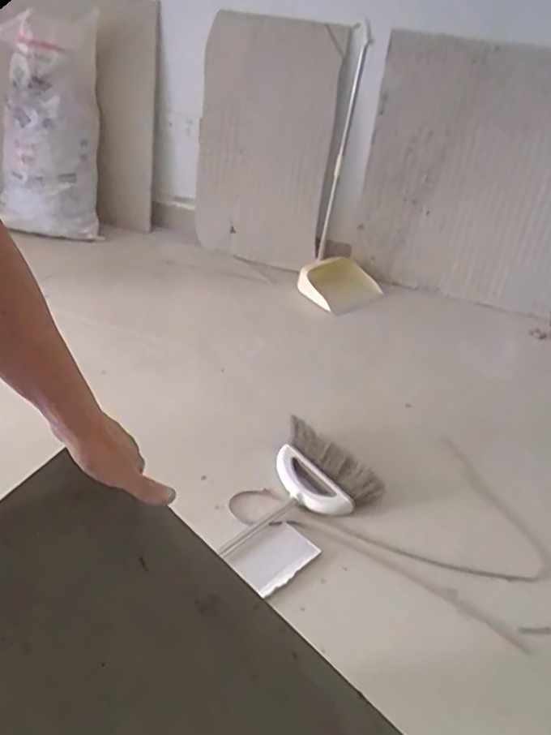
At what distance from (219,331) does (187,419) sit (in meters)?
0.327

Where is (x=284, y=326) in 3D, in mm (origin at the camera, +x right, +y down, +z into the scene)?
(28, -137, 1970)

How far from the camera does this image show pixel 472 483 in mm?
1359

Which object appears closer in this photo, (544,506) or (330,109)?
(544,506)

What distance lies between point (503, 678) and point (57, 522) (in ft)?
2.585

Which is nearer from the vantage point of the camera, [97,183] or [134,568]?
[134,568]

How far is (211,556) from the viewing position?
653 mm

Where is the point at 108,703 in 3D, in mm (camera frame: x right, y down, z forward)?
(-149, 300, 526)

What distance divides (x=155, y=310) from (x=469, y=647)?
156.2 centimetres

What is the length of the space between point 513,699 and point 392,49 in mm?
1699

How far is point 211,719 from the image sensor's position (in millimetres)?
559

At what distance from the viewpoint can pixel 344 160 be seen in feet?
6.241

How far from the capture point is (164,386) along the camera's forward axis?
6.728ft

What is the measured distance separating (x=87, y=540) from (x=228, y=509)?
1.948ft

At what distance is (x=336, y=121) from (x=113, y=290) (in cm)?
99.2

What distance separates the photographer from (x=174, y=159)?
7.194ft

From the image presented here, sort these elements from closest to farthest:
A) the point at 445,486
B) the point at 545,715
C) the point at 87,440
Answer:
the point at 87,440 → the point at 545,715 → the point at 445,486

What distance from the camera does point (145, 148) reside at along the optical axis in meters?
2.209

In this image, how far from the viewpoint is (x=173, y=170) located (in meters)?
2.209

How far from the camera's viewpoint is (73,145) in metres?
2.063

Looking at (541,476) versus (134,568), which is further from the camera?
(541,476)

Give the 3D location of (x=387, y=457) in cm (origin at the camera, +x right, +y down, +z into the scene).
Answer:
(30.4, 24.3, 159.5)

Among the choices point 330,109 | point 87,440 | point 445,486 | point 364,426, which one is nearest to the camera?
point 87,440
